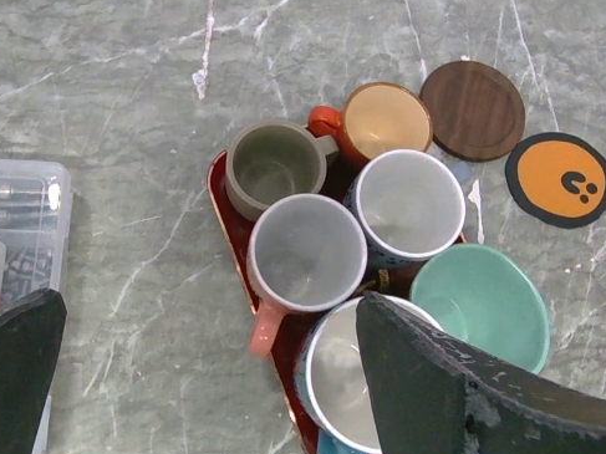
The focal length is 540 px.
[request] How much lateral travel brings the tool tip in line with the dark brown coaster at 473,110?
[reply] 0.204 m right
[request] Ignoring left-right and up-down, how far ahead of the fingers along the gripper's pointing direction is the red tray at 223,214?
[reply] 0.173 m
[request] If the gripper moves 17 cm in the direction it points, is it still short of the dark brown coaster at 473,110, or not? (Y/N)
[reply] Y
